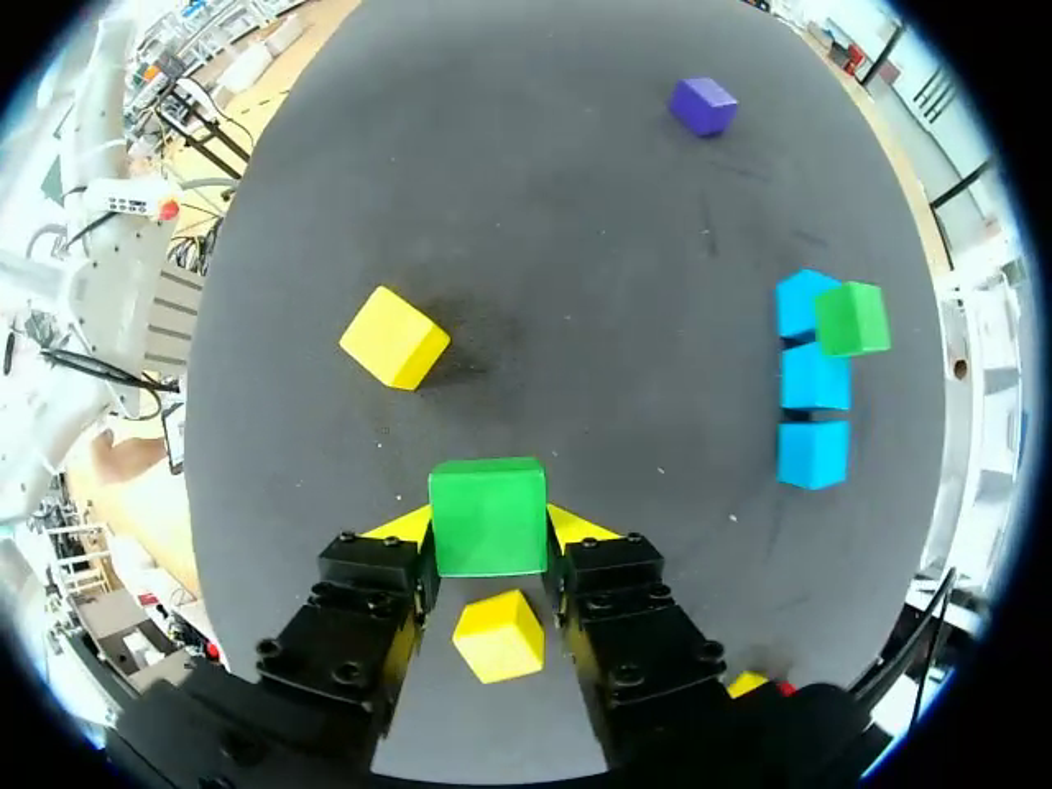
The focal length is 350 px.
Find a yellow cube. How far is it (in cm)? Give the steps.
Pixel: (388, 337)
Edges: (371, 372), (416, 309)
Size in the image = √((416 - 371)² + (372 - 309)²) = 77 px
Physical size ≈ 2.9 cm
Depth = focal length × physical size / size in the image = 350 × 2.9 / 77 = 13.2 cm
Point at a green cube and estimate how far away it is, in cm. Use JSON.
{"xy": [487, 502], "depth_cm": 8.3}
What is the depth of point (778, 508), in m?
0.13
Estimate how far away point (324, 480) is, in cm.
15.7
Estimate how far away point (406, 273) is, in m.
0.16
